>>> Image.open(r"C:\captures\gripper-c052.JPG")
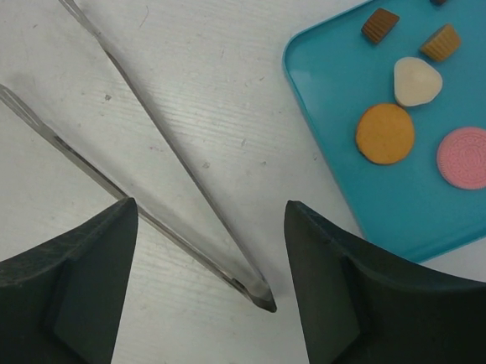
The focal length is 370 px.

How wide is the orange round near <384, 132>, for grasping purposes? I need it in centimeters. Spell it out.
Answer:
four centimetres
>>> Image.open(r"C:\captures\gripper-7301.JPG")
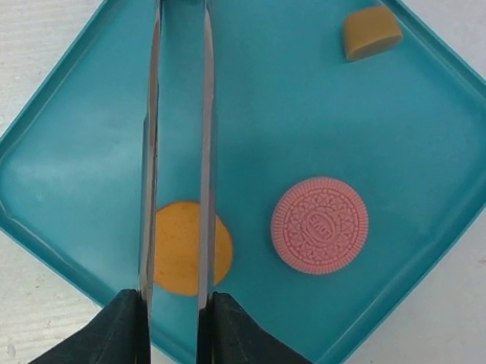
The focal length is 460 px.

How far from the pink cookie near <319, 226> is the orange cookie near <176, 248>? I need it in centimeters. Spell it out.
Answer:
seven centimetres
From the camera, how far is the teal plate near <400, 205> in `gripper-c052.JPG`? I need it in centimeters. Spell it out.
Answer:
twenty-six centimetres
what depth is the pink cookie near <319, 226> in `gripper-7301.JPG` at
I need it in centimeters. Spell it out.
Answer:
twenty-one centimetres
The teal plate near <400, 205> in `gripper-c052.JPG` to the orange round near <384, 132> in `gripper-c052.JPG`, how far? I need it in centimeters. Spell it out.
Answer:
five centimetres
